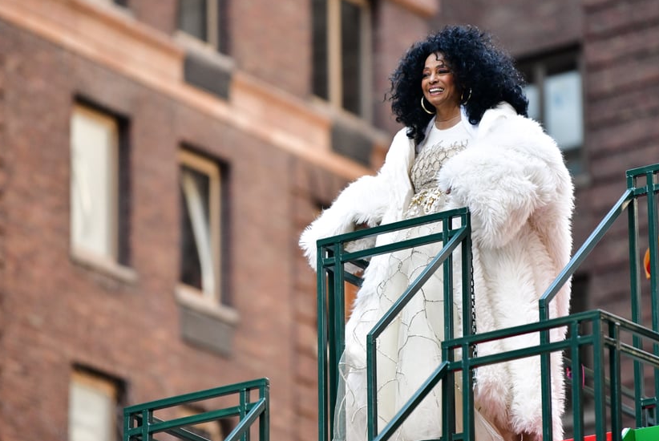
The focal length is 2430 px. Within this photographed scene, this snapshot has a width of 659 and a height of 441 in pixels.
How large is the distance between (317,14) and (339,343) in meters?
20.3

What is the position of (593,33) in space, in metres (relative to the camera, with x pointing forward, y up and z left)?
(31.87, 2.46, -3.47)

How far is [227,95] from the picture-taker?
2910cm

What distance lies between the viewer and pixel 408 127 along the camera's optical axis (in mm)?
11606

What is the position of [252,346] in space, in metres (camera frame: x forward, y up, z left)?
(28.65, -1.49, 0.91)

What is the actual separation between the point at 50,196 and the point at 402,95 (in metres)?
15.0

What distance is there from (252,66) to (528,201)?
18.9 metres

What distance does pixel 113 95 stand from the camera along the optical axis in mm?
27440

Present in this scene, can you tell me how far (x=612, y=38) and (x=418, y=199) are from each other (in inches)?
818

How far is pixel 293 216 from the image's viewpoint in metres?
29.7

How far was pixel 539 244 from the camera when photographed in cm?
1119

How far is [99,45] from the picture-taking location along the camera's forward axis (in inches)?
1079

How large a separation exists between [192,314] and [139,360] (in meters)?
1.19

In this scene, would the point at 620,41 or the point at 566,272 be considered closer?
the point at 566,272

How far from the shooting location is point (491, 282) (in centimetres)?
1101

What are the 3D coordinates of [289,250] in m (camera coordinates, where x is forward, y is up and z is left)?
(29.46, -0.36, 0.48)

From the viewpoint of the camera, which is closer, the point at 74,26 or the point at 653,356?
the point at 653,356

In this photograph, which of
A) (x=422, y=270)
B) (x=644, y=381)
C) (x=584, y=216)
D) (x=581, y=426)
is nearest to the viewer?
(x=581, y=426)

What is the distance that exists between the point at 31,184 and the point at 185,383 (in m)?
3.07

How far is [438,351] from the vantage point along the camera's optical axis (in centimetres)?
1086

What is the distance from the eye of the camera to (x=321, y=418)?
36.0ft

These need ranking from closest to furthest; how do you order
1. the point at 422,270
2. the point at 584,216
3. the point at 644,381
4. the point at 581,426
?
the point at 581,426 < the point at 422,270 < the point at 644,381 < the point at 584,216

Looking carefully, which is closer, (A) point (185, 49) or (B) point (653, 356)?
(B) point (653, 356)
